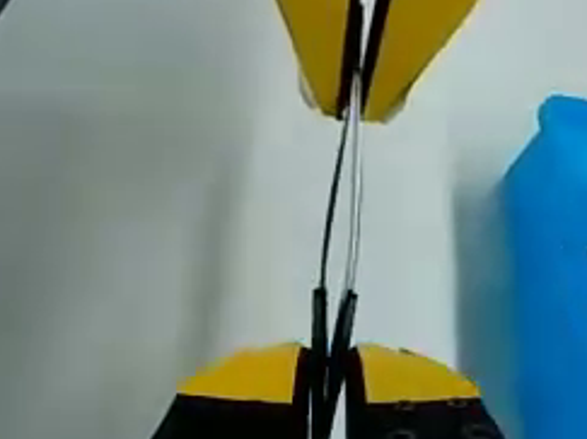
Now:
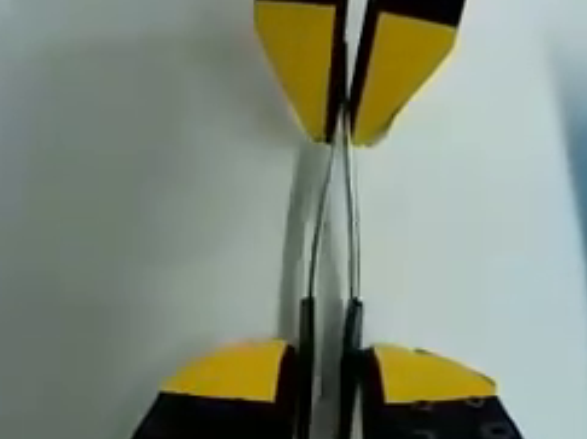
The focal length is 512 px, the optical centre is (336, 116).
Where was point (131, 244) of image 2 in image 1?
[93, 274]
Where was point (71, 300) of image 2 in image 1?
[44, 313]
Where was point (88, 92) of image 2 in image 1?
[63, 144]
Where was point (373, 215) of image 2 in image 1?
[282, 268]
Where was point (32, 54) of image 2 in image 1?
[17, 102]
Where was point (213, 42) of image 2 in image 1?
[168, 110]
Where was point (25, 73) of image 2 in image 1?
[10, 119]
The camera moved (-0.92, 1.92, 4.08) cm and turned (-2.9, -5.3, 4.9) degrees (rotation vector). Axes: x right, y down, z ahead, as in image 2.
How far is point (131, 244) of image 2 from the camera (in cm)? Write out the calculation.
In image 1: (93, 274)
Lens distortion: too large to triangulate
Estimated depth ≈ 13.7 cm
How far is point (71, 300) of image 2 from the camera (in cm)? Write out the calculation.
In image 1: (44, 313)
Lens distortion: too large to triangulate
Estimated depth ≈ 12.5 cm
